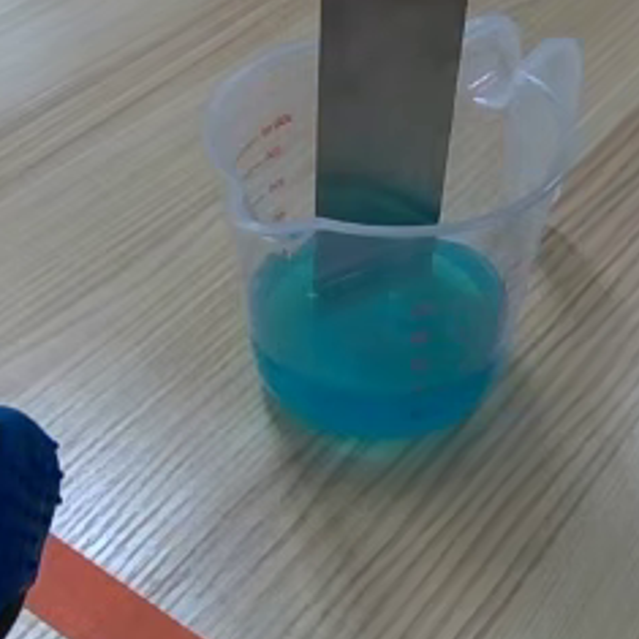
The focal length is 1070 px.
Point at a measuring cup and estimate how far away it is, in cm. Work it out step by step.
Pixel: (395, 346)
Endpoints: (241, 256), (545, 212)
Size in the image = sqrt((545 - 241)^2 + (256 - 212)^2) = 307 px
Actual size: about 7.6 cm
Distance = focal length * actual size / size in the image = 1070 * 7.6 / 307 = 26.5 cm
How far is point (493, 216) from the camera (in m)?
0.249
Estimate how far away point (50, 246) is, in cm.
36.6
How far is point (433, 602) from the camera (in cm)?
27.3
